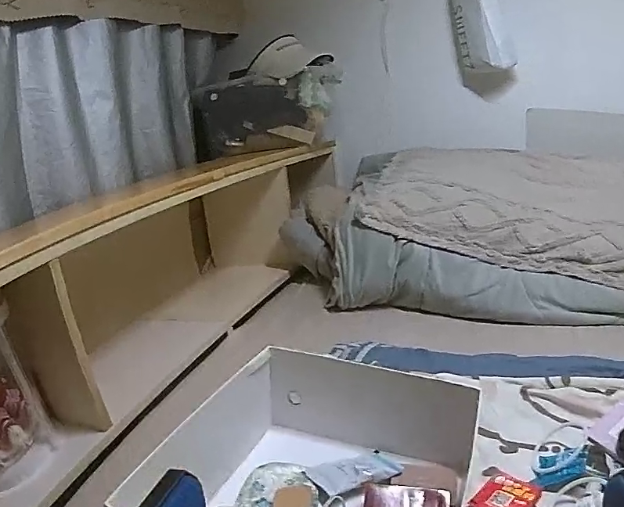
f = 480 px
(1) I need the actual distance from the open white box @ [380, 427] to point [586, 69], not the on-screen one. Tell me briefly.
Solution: Approximately 112.0 cm.
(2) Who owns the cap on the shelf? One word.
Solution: Unknown
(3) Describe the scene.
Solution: A room has a long, low wooden shelf under a grey curtain, with a clear bag and a cap on top at the far end. Folded bedding with a beige textured cover lies against the white wall. In front is an open white box with a few small items in it, next to a patterned cloth with a red packet and white cables on it.
